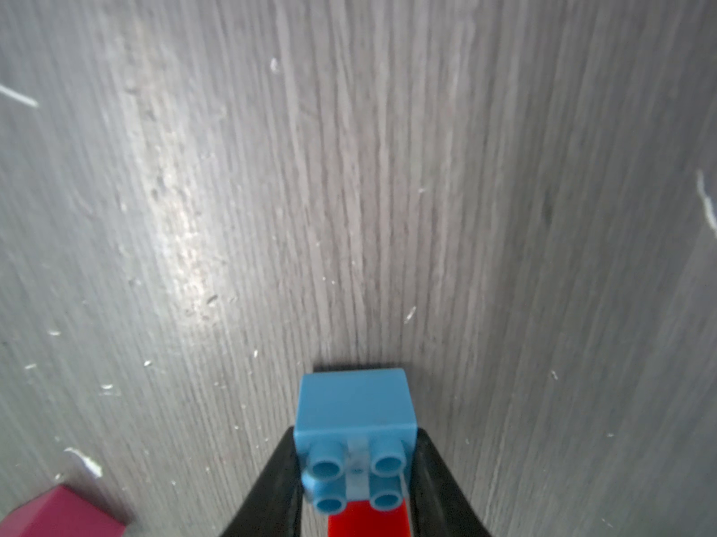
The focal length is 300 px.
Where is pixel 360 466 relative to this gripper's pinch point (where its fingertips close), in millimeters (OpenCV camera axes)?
(-3, -1, -13)

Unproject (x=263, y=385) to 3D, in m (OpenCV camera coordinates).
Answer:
(-0.031, 0.035, 0.099)

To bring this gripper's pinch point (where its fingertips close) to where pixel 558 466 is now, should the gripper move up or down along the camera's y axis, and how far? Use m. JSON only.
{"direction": "down", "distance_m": 0.023}

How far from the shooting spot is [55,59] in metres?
0.065

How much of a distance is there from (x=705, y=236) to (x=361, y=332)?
102 millimetres

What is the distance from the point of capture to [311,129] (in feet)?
0.233

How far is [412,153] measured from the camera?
73 millimetres

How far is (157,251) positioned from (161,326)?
0.073 ft

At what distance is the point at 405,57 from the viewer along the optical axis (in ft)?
0.216

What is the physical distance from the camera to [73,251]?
0.266 ft

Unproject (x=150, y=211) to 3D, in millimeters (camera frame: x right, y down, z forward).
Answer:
(-52, -13, 77)

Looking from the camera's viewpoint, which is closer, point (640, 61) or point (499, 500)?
point (640, 61)

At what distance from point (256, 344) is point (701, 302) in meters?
0.139

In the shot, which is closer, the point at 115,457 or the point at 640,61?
the point at 640,61

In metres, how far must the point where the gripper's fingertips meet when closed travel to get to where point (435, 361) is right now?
0.031

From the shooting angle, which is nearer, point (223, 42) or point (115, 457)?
point (223, 42)

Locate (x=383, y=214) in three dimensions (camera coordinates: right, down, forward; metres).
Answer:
(0.007, -0.013, 0.079)

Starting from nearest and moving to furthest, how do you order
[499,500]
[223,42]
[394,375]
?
[223,42] → [394,375] → [499,500]

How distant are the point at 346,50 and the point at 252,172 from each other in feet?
0.110

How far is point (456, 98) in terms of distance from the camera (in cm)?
6.9

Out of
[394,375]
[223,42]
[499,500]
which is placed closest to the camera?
[223,42]

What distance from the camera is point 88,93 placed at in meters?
0.068

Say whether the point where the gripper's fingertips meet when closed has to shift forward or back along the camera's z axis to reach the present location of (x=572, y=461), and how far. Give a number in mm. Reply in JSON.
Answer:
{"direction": "forward", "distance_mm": 22}

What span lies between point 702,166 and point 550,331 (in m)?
0.055

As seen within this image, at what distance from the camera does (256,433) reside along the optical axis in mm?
106

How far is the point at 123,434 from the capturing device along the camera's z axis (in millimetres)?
105

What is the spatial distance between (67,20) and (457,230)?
9.5 cm
